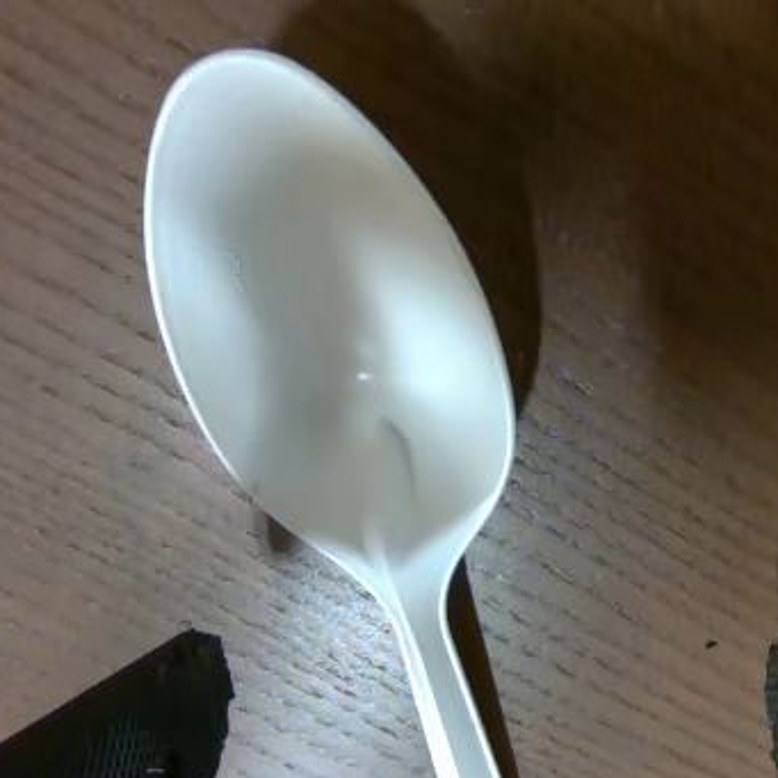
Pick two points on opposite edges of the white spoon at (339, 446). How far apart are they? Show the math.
Real span ≈ 3.5 cm
Endpoints: (251, 491), (502, 366)
Apparent span = √((502 - 251)² + (491 - 366)²) = 280 px
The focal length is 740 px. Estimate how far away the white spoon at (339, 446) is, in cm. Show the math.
Depth = focal length × real span / apparent span = 740 × 3.5 / 280 = 9.2 cm
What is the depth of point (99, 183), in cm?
8.7
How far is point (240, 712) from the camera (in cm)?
12.3
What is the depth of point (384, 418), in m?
0.092
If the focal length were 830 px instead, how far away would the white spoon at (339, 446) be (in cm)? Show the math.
Depth = focal length × real span / apparent span = 830 × 3.5 / 280 = 10.4 cm
